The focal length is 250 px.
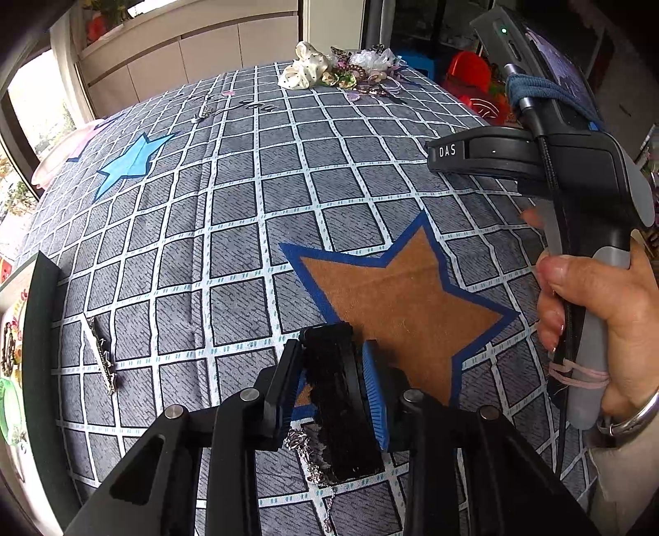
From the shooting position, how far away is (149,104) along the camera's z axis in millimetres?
301

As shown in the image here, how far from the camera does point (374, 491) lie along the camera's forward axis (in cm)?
9.5

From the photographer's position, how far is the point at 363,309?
14.0 centimetres

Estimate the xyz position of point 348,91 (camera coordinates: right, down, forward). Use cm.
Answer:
(2.2, -26.5, 28.1)

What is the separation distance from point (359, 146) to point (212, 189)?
13.6 cm

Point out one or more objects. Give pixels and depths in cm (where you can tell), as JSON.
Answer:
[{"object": "long black lace hair clip", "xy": [337, 395]}, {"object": "brown star", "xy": [404, 297], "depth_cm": 14.5}, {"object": "silver chain", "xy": [307, 449]}, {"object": "dark tray", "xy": [39, 330]}, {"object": "slim rhinestone hair pin", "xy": [101, 355]}]

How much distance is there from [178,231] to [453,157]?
0.596 ft

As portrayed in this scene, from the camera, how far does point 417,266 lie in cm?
15.4

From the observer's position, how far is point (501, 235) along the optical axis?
0.565 feet

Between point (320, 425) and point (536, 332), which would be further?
point (536, 332)

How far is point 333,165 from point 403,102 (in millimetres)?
201

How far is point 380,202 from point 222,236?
0.115 meters

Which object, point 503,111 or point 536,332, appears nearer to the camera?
point 536,332

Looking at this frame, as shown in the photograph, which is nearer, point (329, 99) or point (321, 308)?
point (321, 308)

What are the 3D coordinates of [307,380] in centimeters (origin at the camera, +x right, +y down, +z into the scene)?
(-1.2, 4.8, 11.7)

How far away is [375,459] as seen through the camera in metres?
0.097

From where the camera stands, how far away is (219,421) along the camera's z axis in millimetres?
62

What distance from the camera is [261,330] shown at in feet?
0.434
